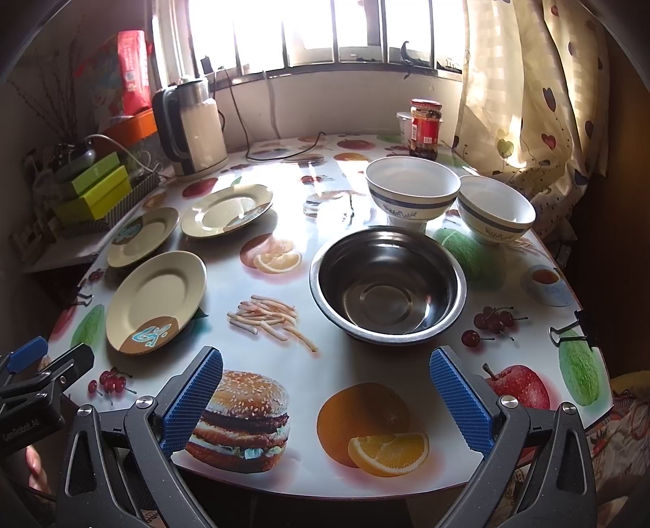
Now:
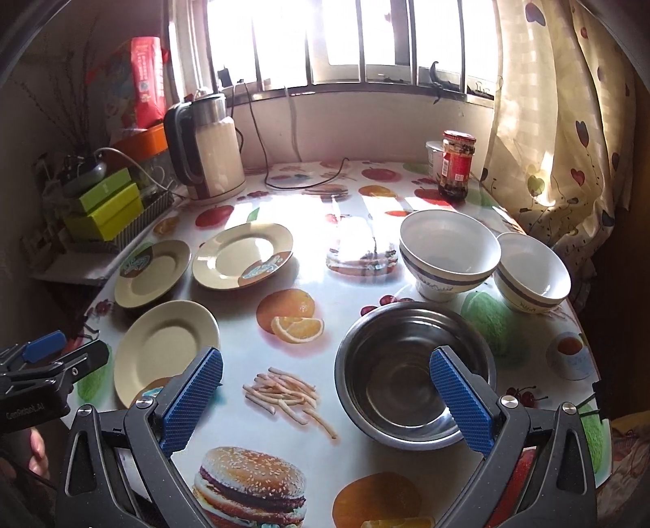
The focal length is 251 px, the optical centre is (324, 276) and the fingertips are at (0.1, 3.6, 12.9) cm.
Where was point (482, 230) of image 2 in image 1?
[443, 170]
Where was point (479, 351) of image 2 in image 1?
[447, 266]
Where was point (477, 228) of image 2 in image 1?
[438, 169]
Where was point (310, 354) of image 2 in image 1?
[290, 280]
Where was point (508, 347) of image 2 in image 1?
[480, 273]
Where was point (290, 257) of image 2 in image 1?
[270, 207]
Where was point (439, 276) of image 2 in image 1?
[401, 200]
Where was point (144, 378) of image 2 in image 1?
[135, 323]
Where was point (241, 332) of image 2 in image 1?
[226, 270]
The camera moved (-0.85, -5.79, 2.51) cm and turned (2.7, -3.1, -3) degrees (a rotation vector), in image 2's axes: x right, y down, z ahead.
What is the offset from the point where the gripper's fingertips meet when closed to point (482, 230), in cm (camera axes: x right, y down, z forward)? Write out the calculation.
Same point in image 1: (443, 170)
Lens distortion: too large to triangulate
Depth by eye ≈ 23.5 cm
Right of the camera ≈ 17.6 cm
Down from the camera ≈ -5.1 cm
Offset = (right, down, depth) - fingertips = (17.6, -5.1, 23.5) - (0.1, 3.6, 12.9) = (17.5, -8.7, 10.6) cm
Between the fingers? no
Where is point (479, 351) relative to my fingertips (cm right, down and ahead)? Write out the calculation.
Same point in image 1: (447, 266)
Lens distortion: too large to triangulate
Depth by eye ≈ 17.2 cm
Right of the camera ≈ 12.8 cm
Down from the camera ≈ 6.3 cm
Offset = (right, down, depth) - fingertips = (12.8, 6.3, 17.2) - (0.1, 3.6, 12.9) = (12.7, 2.7, 4.3) cm
Between the fingers? no
